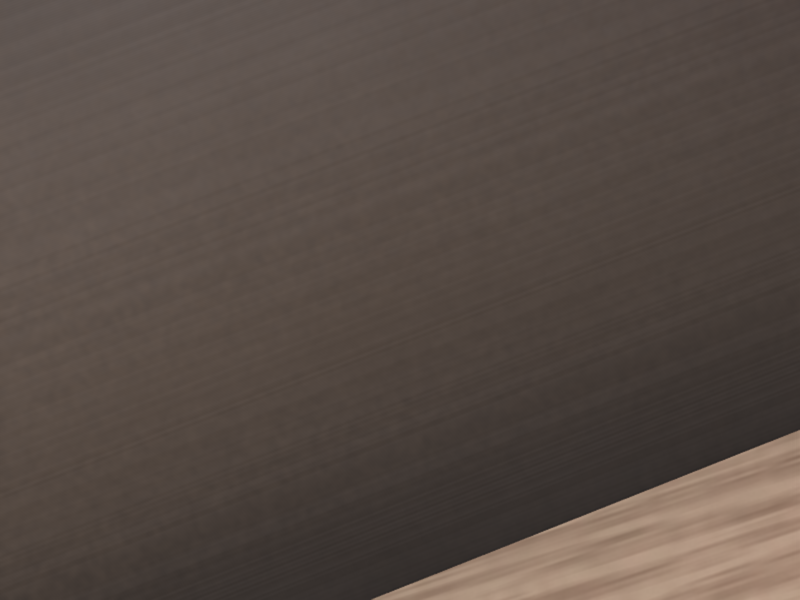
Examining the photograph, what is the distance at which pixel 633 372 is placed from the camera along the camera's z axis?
240mm

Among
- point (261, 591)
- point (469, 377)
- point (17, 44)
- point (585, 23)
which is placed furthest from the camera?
point (261, 591)

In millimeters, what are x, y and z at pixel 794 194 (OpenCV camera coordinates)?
(79, -21, 223)

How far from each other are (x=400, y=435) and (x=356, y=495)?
0.018 meters

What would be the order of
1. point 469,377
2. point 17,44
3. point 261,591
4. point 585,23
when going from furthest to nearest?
1. point 261,591
2. point 469,377
3. point 585,23
4. point 17,44

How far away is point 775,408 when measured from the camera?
25.8cm

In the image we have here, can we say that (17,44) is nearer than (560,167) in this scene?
Yes

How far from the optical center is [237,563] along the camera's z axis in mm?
242

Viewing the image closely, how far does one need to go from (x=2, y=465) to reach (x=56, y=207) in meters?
0.057

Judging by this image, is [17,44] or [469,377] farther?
[469,377]

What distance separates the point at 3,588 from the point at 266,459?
0.199 feet

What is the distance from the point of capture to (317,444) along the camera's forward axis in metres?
0.228

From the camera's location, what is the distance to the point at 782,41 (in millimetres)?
202

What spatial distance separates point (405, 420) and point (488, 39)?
0.083 meters

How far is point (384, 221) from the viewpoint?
0.663 ft

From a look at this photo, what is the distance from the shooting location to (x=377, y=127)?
0.627 feet

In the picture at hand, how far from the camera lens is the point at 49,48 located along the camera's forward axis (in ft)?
0.556

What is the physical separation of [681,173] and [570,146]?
0.025m

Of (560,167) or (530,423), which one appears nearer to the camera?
(560,167)

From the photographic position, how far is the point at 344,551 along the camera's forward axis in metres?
0.248

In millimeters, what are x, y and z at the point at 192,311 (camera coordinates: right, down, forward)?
(-38, 2, 203)

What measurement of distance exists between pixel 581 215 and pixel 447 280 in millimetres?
28

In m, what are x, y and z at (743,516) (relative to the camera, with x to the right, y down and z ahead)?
(0.077, 0.049, 0.250)
